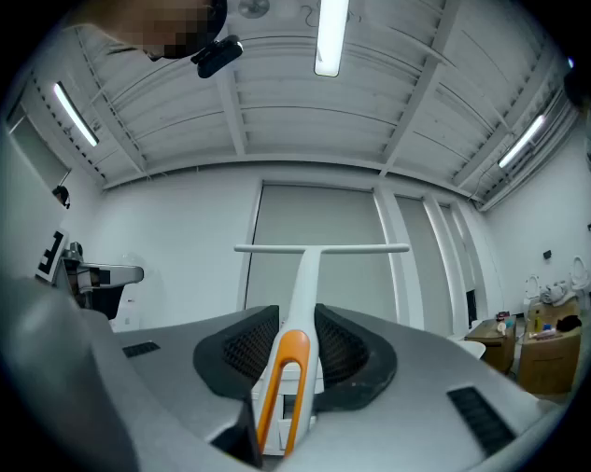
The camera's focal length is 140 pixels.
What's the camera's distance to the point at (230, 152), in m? 1.54 m.
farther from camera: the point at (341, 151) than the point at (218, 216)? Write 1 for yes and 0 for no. 1
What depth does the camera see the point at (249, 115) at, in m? 1.22 m.
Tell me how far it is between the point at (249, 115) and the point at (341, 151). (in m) 1.18 m.
